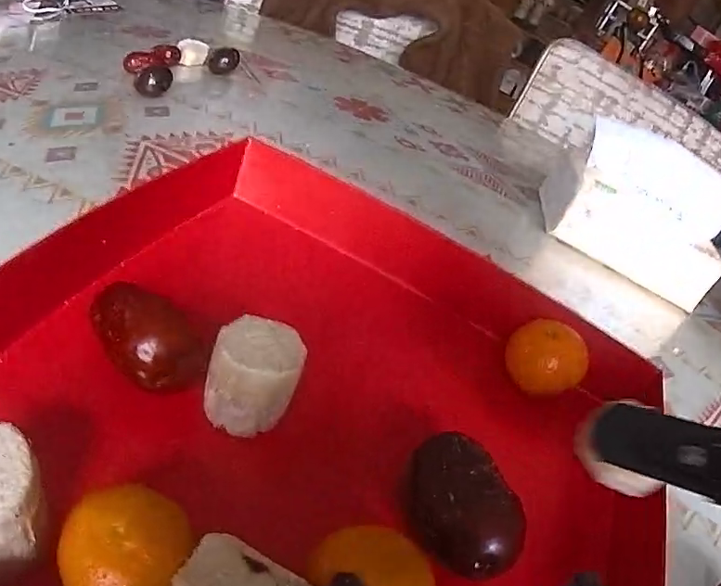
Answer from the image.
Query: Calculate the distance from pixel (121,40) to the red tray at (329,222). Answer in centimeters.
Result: Approximately 36.3 centimeters.
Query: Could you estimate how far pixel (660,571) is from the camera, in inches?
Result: Approximately 5.7 inches.
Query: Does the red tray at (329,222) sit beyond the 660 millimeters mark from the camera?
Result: No.
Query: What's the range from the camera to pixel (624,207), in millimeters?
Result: Approximately 377 millimeters.
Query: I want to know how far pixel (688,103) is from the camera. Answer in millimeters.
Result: Approximately 2465 millimeters.
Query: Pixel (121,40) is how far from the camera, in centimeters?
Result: Approximately 47.5 centimeters.
